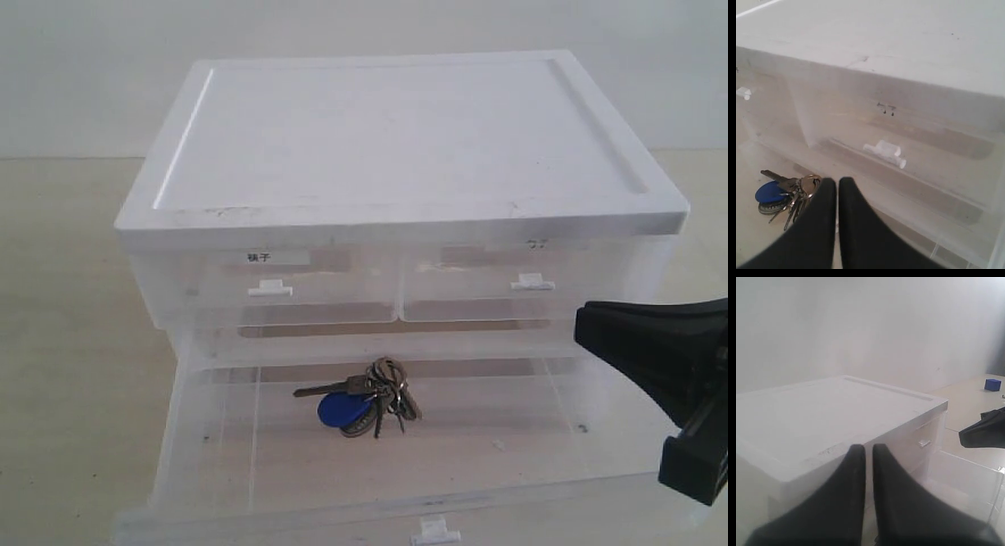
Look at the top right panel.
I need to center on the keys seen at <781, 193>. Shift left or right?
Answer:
left
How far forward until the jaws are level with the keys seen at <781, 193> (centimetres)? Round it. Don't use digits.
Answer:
fourteen centimetres
